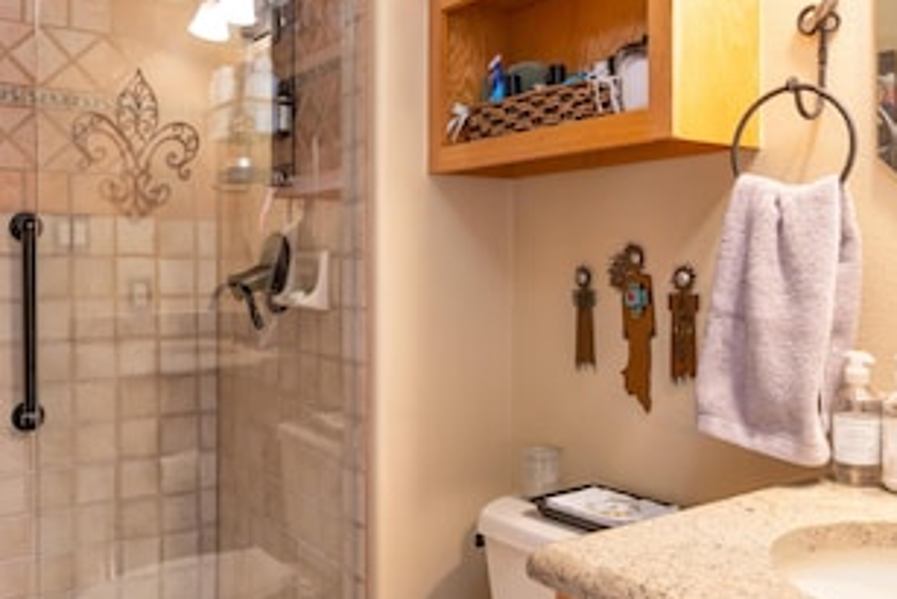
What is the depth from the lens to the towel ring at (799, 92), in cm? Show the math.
Opposite edges: (730, 138), (859, 138)
True span across the view ~ 19.6 cm
Span in pixels = 859 - 730 = 129 px
Focal length ~ 820 px
Depth = focal length * true span / span in pixels = 820 * 19.6 / 129 = 124.6 cm
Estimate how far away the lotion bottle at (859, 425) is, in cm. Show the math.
Opposite edges: (855, 350), (855, 485)
True span across the view ~ 17.9 cm
Span in pixels = 485 - 350 = 135 px
Depth = focal length * true span / span in pixels = 820 * 17.9 / 135 = 108.7 cm
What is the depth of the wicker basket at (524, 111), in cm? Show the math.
Opposite edges: (449, 125), (615, 93)
True span across the view ~ 30.1 cm
Span in pixels = sqrt((615 - 449)**2 + (125 - 93)**2) = 169 px
Depth = focal length * true span / span in pixels = 820 * 30.1 / 169 = 146.0 cm
